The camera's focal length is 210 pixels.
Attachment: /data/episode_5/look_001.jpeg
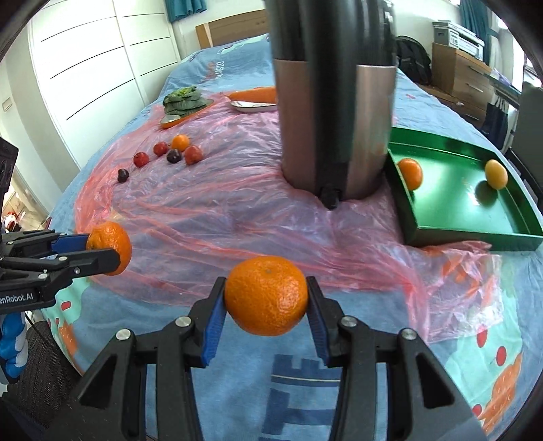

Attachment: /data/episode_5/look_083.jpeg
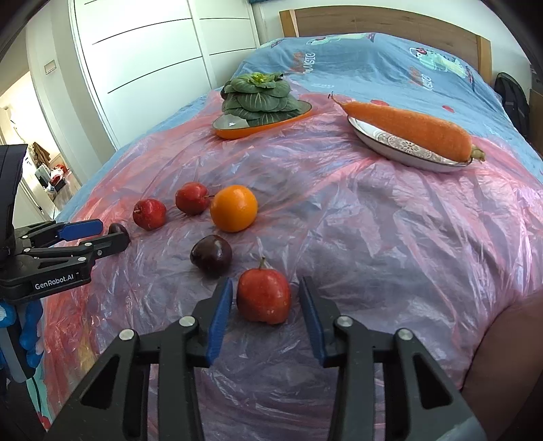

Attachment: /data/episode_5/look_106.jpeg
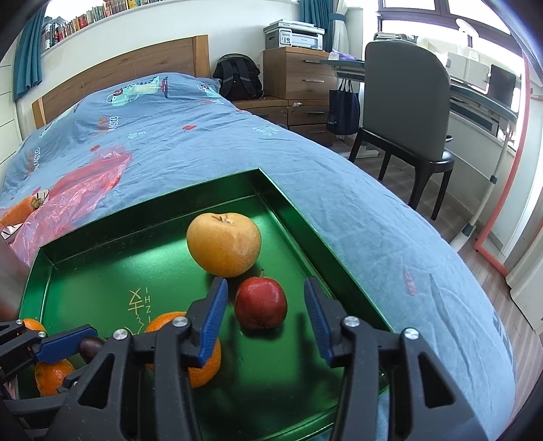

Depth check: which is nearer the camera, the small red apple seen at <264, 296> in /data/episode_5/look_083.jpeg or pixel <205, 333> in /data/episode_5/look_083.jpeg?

pixel <205, 333> in /data/episode_5/look_083.jpeg

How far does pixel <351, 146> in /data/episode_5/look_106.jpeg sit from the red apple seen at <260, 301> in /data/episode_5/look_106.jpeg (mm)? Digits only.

1902

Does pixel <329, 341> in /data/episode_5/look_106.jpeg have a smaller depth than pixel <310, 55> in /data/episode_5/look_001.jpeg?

yes

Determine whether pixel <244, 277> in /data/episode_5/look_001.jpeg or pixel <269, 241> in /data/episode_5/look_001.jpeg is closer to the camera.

pixel <244, 277> in /data/episode_5/look_001.jpeg

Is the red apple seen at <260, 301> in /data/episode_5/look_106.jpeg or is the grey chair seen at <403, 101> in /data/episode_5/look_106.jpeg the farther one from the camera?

grey chair

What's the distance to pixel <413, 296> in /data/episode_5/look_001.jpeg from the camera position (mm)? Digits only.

130

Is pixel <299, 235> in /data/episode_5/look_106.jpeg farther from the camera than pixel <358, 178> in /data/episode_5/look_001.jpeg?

no

